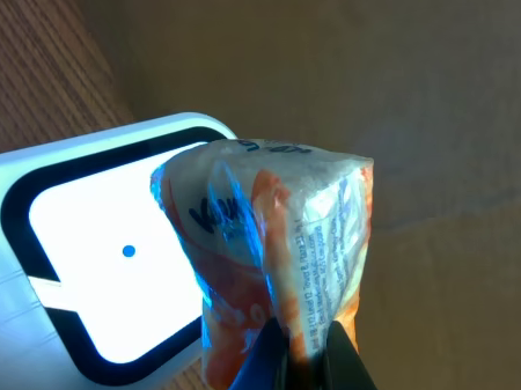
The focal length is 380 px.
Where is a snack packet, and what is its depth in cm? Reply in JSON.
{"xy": [265, 201], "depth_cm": 7.4}
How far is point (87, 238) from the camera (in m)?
0.114
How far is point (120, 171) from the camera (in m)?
0.125
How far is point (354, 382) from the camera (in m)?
0.065
